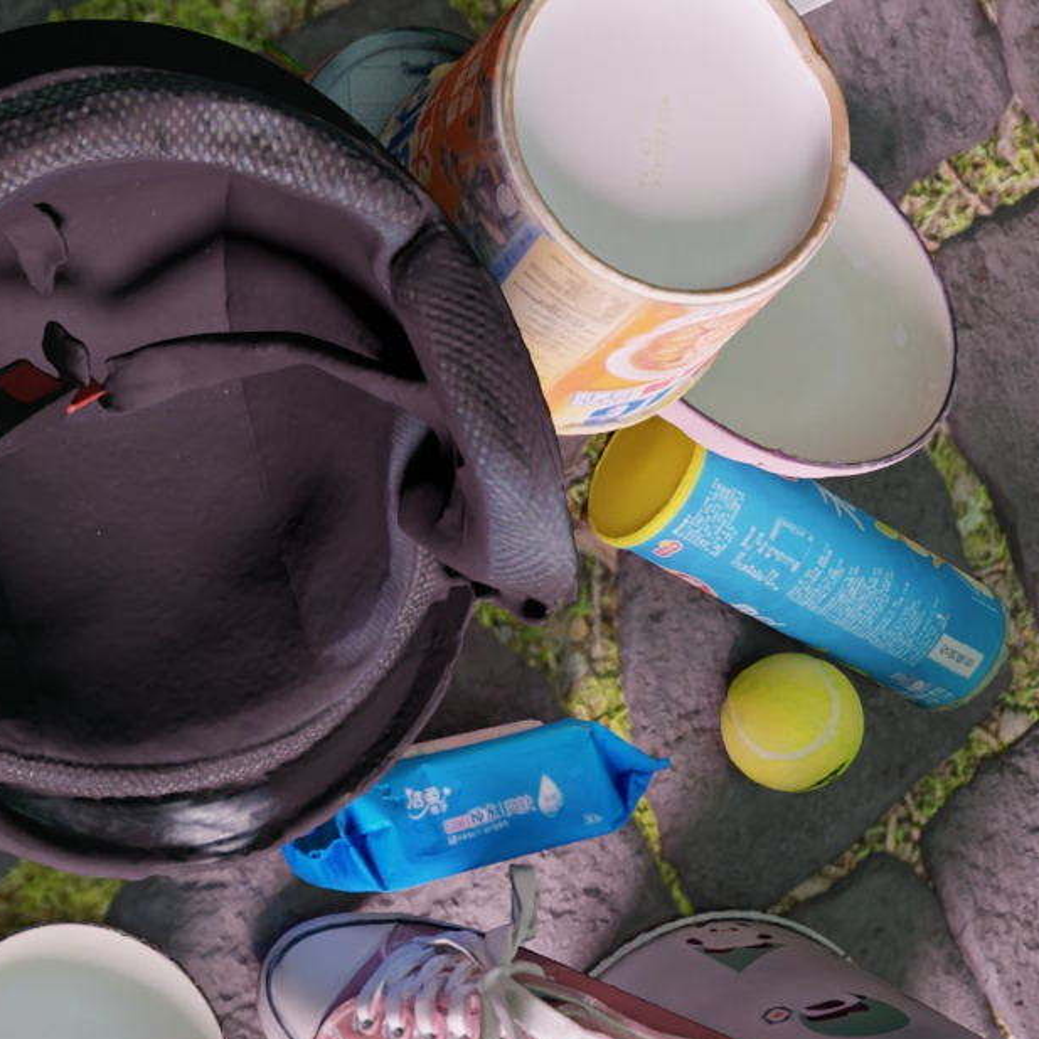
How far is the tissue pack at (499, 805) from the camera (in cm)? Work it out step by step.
Edge pixels: (286, 862), (664, 759)
Real size across the line of sight ≈ 16.1 cm
Size in the image = √((664 - 286)² + (862 - 759)²) = 392 px
Focal length ≈ 1550 px
Distance from the camera = focal length · real size / size in the image = 1550 · 16.1 / 392 = 63.7 cm
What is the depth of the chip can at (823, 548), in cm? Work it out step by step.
Edge pixels: (600, 455), (1001, 664)
Real size across the line of sight ≈ 20.9 cm
Size in the image = √((1001 - 600)² + (664 - 455)²) = 452 px
Distance from the camera = focal length · real size / size in the image = 1550 · 20.9 / 452 = 71.7 cm
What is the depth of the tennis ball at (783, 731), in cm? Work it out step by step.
Edge pixels: (719, 722), (864, 722)
Real size across the line of sight ≈ 6.8 cm
Size in the image = 864 - 719 = 145 px
Distance from the camera = focal length · real size / size in the image = 1550 · 6.8 / 145 = 72.7 cm
